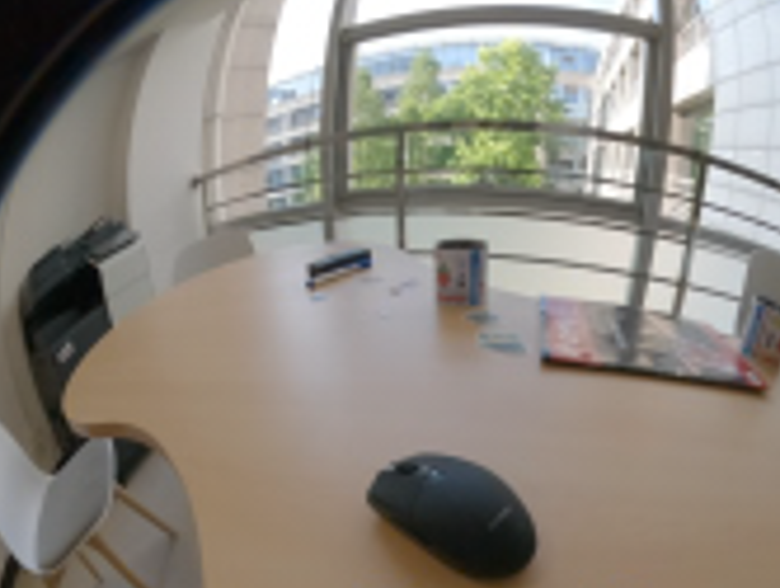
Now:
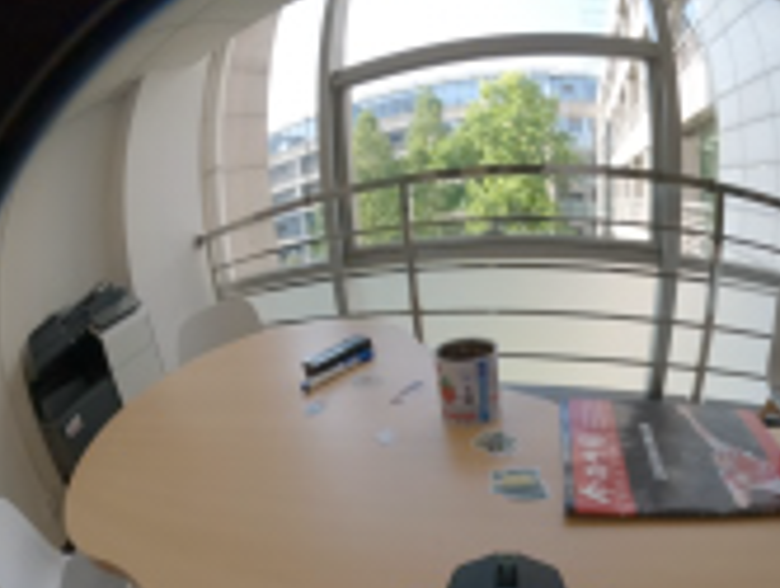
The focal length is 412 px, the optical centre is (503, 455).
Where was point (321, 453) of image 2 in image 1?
[326, 325]
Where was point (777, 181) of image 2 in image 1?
[768, 164]
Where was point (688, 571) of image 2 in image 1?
[647, 408]
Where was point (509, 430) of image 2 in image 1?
[495, 311]
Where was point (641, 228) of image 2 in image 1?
[625, 189]
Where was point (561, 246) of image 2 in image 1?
[545, 200]
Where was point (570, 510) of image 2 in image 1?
[546, 358]
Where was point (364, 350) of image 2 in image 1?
[363, 258]
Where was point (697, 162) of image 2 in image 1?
[690, 138]
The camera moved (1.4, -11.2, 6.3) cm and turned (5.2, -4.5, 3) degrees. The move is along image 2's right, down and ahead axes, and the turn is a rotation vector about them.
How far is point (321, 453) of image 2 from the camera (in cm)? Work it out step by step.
Match in image 1: (326, 325)
Lens distortion: too large to triangulate
Depth by eye ≈ 45.2 cm
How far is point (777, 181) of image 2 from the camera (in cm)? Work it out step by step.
Match in image 1: (768, 164)
Lens distortion: too large to triangulate
Depth by eye ≈ 117.3 cm
